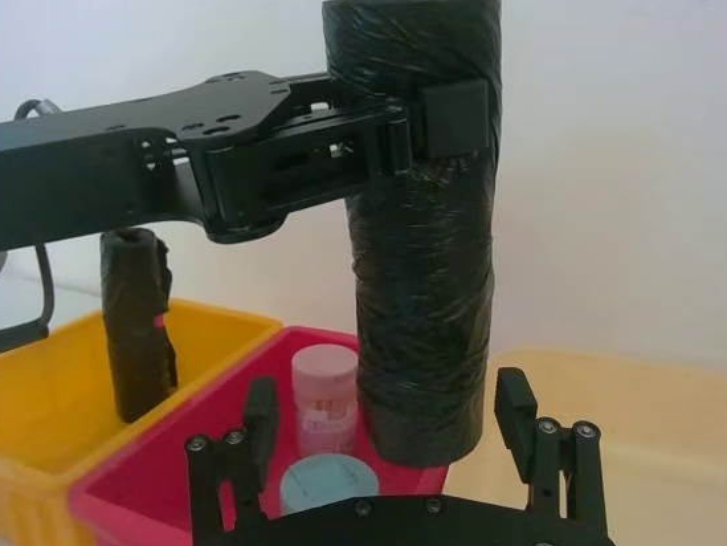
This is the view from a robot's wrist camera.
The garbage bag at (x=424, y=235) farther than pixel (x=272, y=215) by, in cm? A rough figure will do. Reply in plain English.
Estimated 3 centimetres.

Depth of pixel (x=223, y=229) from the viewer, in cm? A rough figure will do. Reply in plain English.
Looks like 12 centimetres.

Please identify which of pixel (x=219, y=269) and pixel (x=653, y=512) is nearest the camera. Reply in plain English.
Pixel (x=653, y=512) is closer.

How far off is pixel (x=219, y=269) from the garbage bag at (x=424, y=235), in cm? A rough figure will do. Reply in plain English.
It comes to 47 centimetres.

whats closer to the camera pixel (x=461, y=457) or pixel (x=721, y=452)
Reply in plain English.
Going with pixel (x=461, y=457).

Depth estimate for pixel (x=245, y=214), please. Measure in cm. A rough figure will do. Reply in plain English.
About 12 centimetres from the camera.

